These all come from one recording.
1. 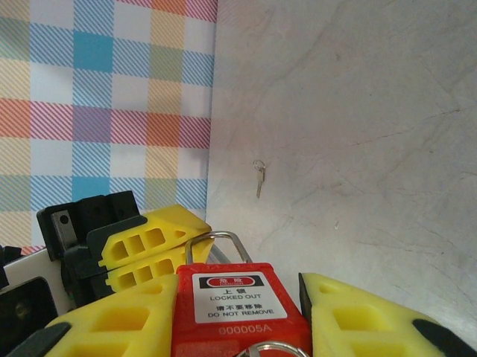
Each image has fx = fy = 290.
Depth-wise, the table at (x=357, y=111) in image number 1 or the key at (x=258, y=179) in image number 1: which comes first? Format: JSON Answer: {"answer": "table"}
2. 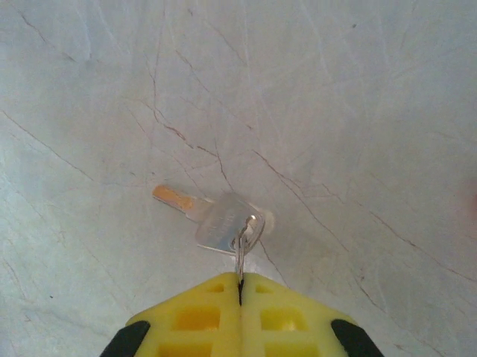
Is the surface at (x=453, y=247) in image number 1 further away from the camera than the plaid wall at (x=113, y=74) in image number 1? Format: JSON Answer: {"answer": false}
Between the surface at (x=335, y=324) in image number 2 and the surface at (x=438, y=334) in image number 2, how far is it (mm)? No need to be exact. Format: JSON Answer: {"answer_mm": 56}
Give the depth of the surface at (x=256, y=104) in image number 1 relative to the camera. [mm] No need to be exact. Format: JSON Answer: {"answer_mm": 520}
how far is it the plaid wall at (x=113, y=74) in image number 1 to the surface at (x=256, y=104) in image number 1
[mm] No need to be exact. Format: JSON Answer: {"answer_mm": 421}
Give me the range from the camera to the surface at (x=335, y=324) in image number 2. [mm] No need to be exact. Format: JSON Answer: {"answer_mm": 62}
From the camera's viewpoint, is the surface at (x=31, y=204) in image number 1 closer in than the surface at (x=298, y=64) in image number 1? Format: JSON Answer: {"answer": false}
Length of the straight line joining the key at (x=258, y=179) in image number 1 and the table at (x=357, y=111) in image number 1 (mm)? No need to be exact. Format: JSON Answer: {"answer_mm": 235}
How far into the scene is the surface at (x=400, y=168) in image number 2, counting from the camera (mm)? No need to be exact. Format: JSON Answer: {"answer_mm": 91}
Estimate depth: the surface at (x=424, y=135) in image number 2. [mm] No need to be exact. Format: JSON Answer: {"answer_mm": 88}
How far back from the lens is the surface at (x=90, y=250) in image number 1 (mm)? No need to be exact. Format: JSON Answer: {"answer_mm": 174}
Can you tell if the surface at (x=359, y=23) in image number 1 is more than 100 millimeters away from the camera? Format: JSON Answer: {"answer": true}
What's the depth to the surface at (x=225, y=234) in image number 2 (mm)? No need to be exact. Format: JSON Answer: {"answer_mm": 119}
